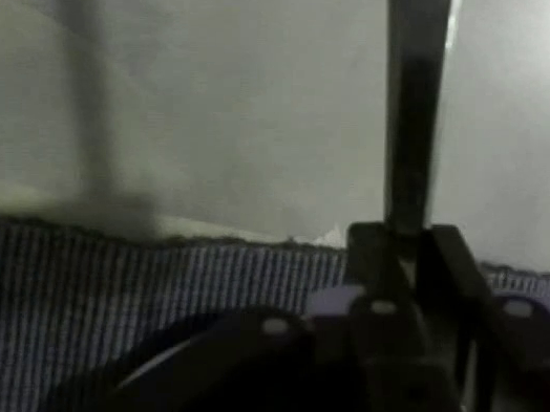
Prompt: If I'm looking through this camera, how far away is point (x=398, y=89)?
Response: 14.1 centimetres

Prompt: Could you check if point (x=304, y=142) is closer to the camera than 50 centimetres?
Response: yes

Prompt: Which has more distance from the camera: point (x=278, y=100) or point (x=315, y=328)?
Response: point (x=278, y=100)

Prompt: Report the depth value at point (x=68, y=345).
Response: 20.5 centimetres

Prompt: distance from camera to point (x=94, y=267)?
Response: 20.3 centimetres

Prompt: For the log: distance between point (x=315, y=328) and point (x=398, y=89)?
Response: 4.7 centimetres

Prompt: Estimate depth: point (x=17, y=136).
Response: 19.3 centimetres

